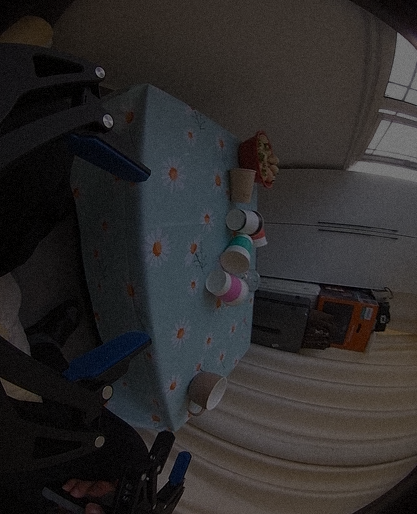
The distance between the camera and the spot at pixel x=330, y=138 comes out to 83.4 centimeters.
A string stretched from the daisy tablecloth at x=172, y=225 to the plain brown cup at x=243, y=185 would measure 23.3 centimeters.
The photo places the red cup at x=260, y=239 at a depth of 56.1 centimeters.
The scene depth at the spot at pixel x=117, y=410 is 40.2 centimeters.
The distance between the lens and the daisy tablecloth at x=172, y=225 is 33.8 centimeters.
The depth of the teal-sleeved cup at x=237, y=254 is 45.7 centimeters.
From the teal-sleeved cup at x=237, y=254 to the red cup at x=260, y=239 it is 14.2 centimeters.
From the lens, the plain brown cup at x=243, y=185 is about 46.6 centimeters away.
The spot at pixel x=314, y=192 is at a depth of 146.3 centimeters.
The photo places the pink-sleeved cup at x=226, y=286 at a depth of 41.7 centimeters.
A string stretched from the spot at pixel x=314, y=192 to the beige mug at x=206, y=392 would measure 169.6 centimeters.
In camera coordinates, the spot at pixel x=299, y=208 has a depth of 157.1 centimeters.
